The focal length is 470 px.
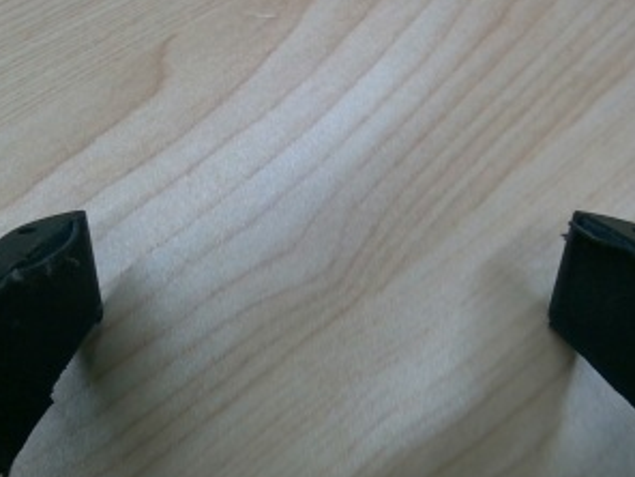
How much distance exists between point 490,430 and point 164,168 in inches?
3.44

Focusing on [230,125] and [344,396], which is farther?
[230,125]

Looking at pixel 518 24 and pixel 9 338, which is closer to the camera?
pixel 9 338

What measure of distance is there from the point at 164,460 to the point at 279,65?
95mm

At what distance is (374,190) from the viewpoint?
10.7cm

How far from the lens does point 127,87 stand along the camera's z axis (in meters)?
0.115

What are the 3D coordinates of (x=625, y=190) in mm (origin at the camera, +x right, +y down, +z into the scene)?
(71, -11, 112)

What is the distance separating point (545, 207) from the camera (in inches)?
4.27

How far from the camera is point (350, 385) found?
0.295 feet

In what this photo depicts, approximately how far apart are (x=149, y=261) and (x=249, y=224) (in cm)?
2.3

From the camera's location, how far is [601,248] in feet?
0.250

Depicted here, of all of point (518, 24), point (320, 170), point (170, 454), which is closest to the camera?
point (170, 454)

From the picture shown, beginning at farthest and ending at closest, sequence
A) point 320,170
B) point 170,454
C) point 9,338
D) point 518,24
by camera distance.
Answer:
point 518,24
point 320,170
point 170,454
point 9,338

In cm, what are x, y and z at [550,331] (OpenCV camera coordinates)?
(4.7, 1.9, 9.7)

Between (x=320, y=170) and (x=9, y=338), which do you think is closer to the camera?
(x=9, y=338)

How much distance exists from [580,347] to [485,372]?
0.017 m

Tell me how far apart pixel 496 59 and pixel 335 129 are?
0.049m

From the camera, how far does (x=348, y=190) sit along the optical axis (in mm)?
107

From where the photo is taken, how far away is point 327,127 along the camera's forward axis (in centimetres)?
11.3

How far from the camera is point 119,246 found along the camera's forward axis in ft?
0.322

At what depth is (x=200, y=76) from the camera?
0.118m

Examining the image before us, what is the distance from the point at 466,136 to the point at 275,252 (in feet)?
0.180

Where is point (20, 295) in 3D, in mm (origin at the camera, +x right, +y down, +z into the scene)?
(-41, 8, 61)
